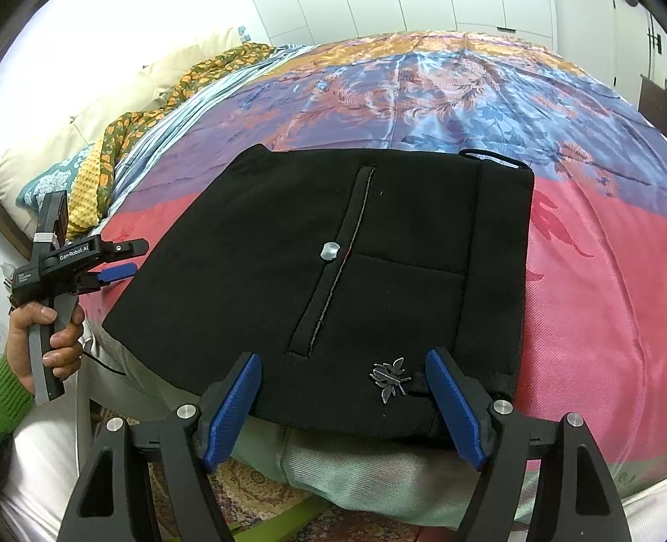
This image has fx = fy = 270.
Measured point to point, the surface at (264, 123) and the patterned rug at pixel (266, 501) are 85 centimeters apart.
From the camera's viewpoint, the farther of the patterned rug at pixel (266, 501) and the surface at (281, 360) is the patterned rug at pixel (266, 501).
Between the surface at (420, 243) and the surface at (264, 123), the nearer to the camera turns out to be the surface at (420, 243).
